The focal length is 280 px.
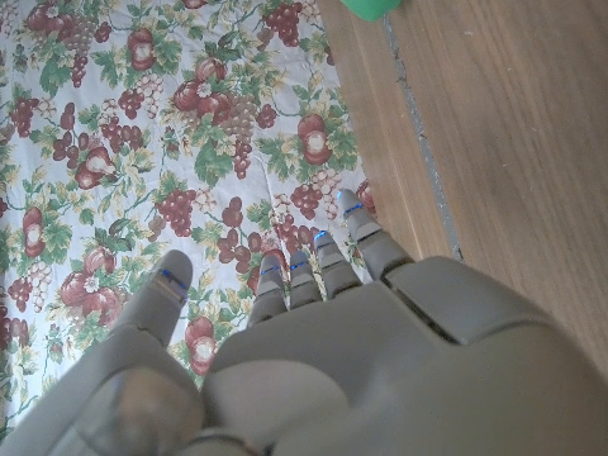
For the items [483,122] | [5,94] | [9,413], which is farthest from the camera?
[5,94]

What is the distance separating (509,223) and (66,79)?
0.834 m

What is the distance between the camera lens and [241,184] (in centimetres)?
55.5

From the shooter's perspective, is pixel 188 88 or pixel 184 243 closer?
pixel 184 243

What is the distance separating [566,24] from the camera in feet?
0.429

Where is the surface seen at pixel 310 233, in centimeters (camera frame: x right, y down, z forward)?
(1.2, 1.0, 53.8)

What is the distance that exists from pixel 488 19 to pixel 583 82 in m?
0.069

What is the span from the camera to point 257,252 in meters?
0.535

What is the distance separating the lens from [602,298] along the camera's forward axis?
145 millimetres

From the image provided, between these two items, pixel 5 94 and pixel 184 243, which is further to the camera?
pixel 5 94

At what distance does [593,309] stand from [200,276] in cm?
51.6

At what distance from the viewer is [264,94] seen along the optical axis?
1.900 ft

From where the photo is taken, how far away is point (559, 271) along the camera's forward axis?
0.547 feet

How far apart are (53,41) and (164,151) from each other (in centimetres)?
37.1

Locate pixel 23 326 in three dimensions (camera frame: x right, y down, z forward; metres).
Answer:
(-0.554, 0.178, 0.535)

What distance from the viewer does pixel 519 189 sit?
0.590 feet

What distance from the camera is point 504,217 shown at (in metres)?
0.200
